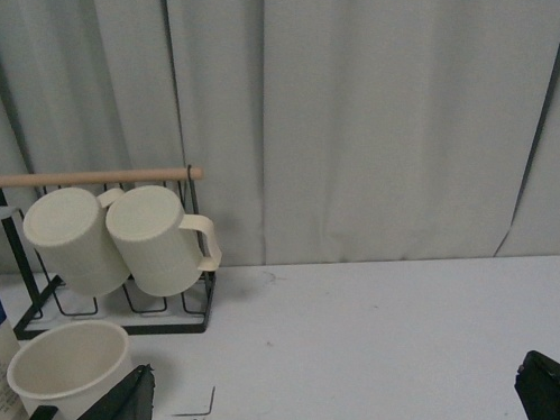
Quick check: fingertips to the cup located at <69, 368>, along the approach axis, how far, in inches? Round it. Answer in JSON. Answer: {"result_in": 9}
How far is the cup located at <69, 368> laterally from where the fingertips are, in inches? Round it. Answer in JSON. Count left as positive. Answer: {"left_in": 8}
